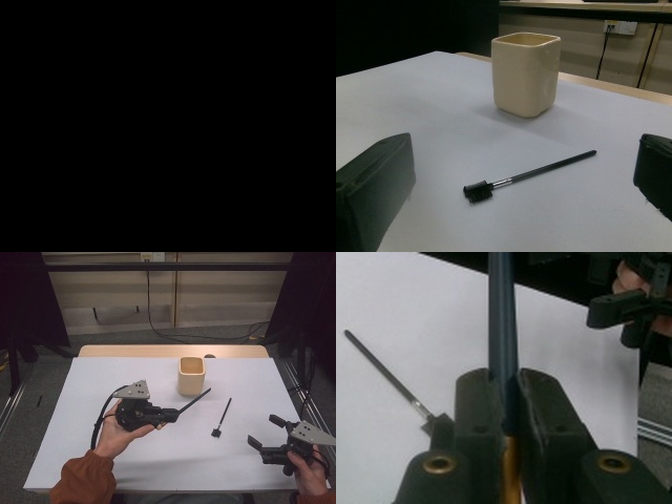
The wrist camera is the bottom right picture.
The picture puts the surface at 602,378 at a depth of 42.6 cm.
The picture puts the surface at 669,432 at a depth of 136.7 cm.
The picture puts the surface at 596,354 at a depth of 45.5 cm.
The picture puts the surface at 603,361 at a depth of 44.7 cm.
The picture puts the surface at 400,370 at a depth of 35.8 cm.
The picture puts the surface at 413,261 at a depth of 51.0 cm.
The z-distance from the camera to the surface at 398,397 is 33.3 cm.
